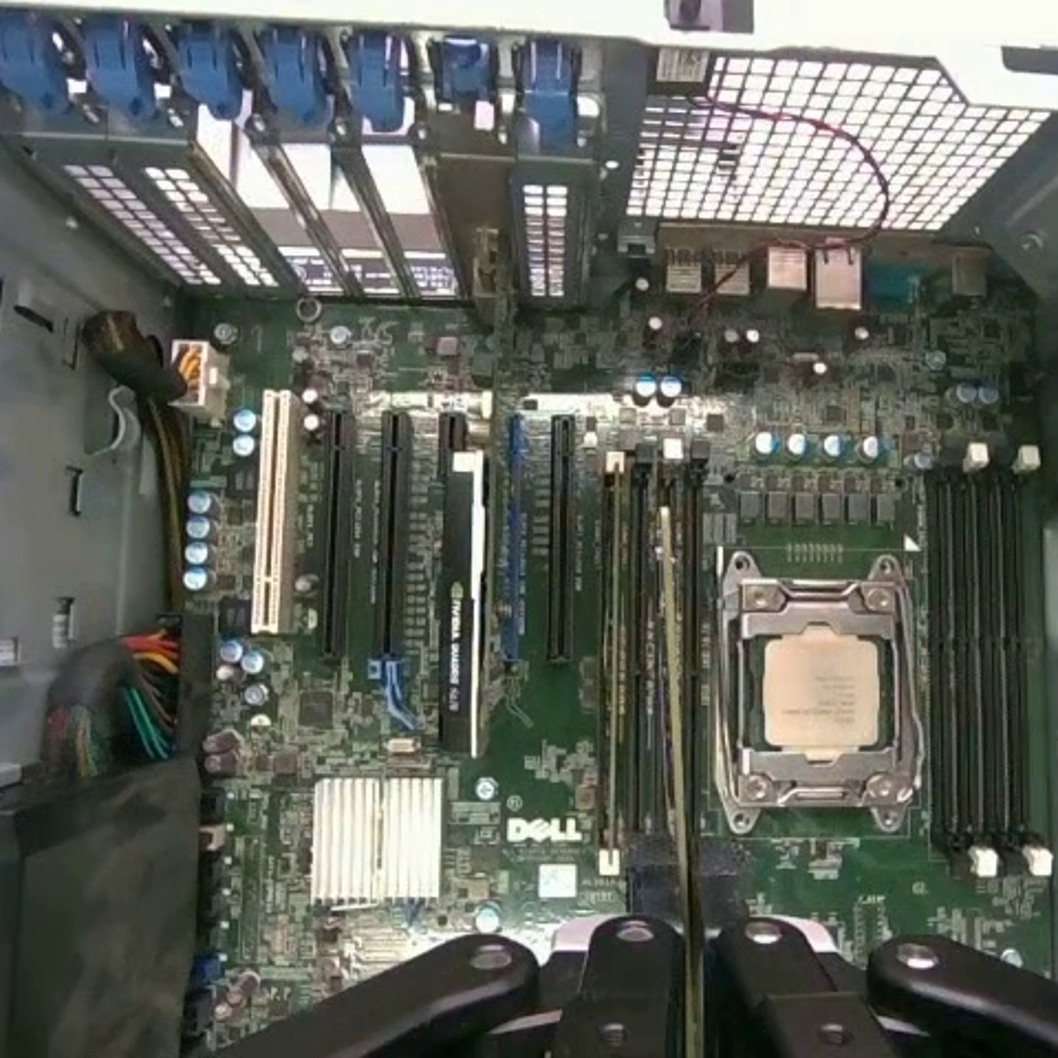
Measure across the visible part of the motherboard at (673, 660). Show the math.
Actual size: about 30.2 cm
Edges: (215, 673), (1039, 650)
Size in pixels = sqrt((1039 - 215)^2 + (673 - 650)^2) = 824 px
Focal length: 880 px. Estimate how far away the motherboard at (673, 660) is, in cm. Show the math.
Distance = focal length * actual size / size in pixels = 880 * 30.2 / 824 = 32.3 cm
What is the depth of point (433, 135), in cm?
22.2
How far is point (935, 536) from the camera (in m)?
0.34
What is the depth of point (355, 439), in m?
0.32
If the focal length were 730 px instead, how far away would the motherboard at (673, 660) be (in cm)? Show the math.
Distance = focal length * actual size / size in pixels = 730 * 30.2 / 824 = 26.8 cm
